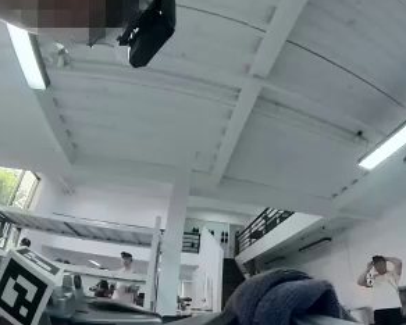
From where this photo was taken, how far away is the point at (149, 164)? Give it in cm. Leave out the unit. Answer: 290.3
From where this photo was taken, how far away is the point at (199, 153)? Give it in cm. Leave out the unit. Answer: 263.6
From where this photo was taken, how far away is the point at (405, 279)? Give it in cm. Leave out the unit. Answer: 197.3
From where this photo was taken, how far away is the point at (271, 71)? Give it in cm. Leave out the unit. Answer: 162.4
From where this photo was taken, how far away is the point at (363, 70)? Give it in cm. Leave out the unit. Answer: 136.6
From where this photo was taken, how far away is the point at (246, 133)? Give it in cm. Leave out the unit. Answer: 222.5
